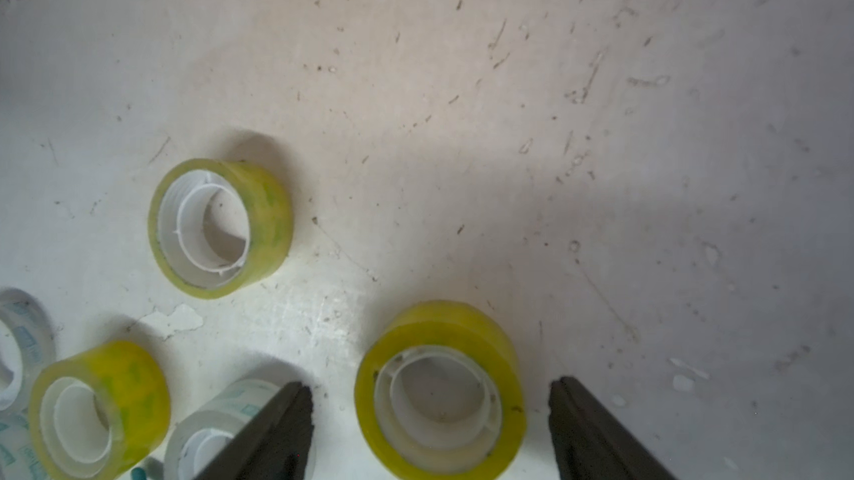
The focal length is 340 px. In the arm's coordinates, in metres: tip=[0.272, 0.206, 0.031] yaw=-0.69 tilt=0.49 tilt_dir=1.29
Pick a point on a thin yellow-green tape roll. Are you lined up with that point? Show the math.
Thin yellow-green tape roll: at (438, 392)
Spot straight below the gripper: (440, 367)
Gap right in the image ≈ -0.001 m
Gap up in the image ≈ -0.008 m
Image right, in the arm's axes = (cos(yaw), sin(yaw)) = (cos(-0.69), sin(-0.69)) = (0.771, -0.637)
Image up, in the arm's axes = (-sin(yaw), cos(yaw)) = (0.637, 0.771)
Move = gap right × image right + gap up × image up = -0.001 × (0.771, -0.637) + (-0.008) × (0.637, 0.771) = (-0.006, -0.006) m
Target = tip + move = (0.272, 0.206) + (-0.006, -0.006) = (0.266, 0.200) m
Length of the move = √((-0.006)² + (-0.006)²) = 0.008 m
Lined up (within 0.02 m)? 0.008 < 0.02, so yes
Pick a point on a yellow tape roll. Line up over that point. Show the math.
Yellow tape roll: at (101, 396)
Spot straight below the gripper: (440, 367)
Gap right in the image ≈ -0.121 m
Gap up in the image ≈ -0.015 m
Image right, in the arm's axes = (cos(yaw), sin(yaw)) = (cos(-0.69), sin(-0.69)) = (0.771, -0.637)
Image up, in the arm's axes = (-sin(yaw), cos(yaw)) = (0.637, 0.771)
Move = gap right × image right + gap up × image up = -0.121 × (0.771, -0.637) + (-0.015) × (0.637, 0.771) = (-0.103, 0.066) m
Target = tip + move = (0.272, 0.206) + (-0.103, 0.066) = (0.169, 0.272) m
Length of the move = √((-0.103)² + 0.066²) = 0.122 m
Lined up to begin with (within 0.02 m)? 0.122 ≥ 0.02, so no
